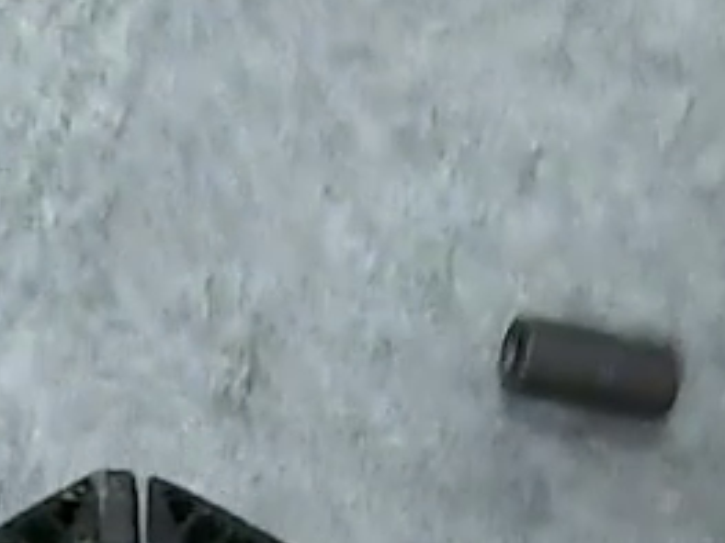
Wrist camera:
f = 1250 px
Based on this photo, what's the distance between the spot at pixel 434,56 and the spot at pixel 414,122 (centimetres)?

1.6 cm

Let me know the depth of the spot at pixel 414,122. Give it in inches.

10.9 in

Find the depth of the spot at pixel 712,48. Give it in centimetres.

29.3 cm

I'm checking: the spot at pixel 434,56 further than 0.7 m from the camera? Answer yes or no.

no

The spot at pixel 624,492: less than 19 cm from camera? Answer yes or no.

no

